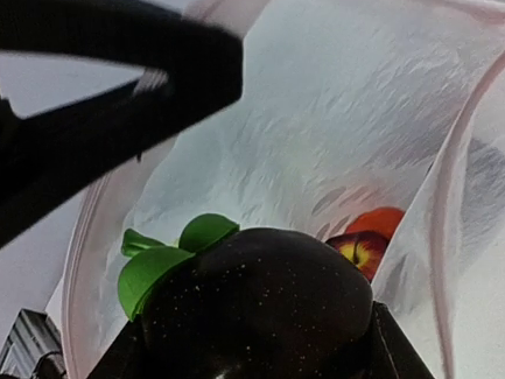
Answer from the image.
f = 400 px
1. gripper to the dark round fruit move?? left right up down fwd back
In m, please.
For the tool tip to get to the dark round fruit, move it 0.000m right, 0.022m up and 0.013m back.
